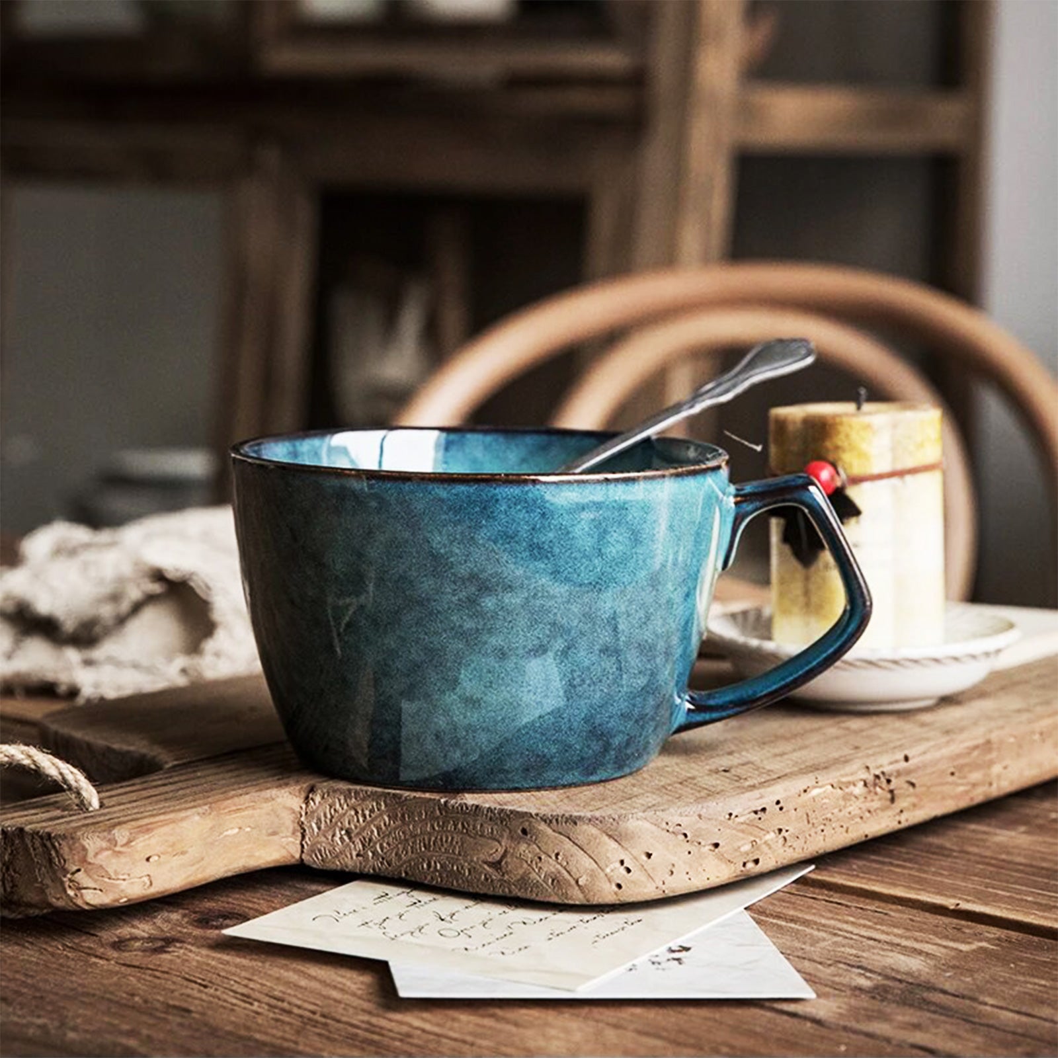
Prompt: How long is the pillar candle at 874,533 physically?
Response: approximately 72 mm

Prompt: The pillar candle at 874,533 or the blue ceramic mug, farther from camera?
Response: the pillar candle

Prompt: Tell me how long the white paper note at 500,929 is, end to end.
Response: approximately 144 mm

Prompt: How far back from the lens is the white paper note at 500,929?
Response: approximately 624 mm

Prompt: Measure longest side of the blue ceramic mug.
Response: approximately 160 mm

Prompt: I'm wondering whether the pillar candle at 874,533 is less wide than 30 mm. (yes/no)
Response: no

